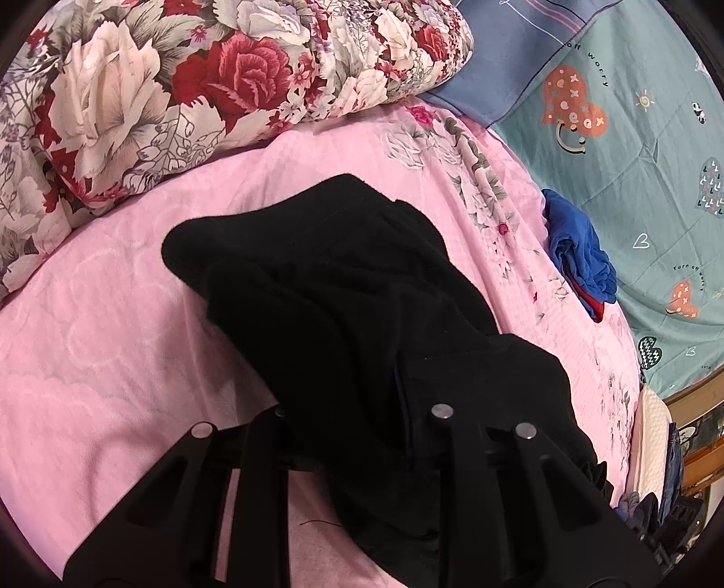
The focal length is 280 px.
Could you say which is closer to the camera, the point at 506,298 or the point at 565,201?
the point at 506,298

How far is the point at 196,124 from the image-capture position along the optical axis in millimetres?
109

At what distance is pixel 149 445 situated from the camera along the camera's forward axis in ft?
0.23

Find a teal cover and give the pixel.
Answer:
[643, 149]

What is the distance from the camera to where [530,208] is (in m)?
0.34

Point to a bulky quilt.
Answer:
(158, 89)

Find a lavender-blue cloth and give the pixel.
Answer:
(511, 50)

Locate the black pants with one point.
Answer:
(326, 289)

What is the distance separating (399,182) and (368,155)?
3.8 centimetres

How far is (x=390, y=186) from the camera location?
232 mm

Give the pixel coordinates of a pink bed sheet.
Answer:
(112, 317)

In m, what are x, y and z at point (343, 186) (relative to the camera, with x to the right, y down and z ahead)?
(-0.010, -0.054, 0.141)

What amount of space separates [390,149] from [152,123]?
0.22 metres

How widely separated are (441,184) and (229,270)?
24.5 cm

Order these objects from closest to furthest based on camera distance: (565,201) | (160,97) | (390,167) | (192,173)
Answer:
(160,97) < (192,173) < (390,167) < (565,201)

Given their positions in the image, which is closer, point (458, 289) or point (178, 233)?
point (178, 233)

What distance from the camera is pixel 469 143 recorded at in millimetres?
329

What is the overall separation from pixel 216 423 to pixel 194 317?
4.7cm

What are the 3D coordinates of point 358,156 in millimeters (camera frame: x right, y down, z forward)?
(-3, -117, 228)

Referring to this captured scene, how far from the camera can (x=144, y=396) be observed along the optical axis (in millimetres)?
81

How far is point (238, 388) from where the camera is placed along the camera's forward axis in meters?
0.10

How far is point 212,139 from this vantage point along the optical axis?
0.13m
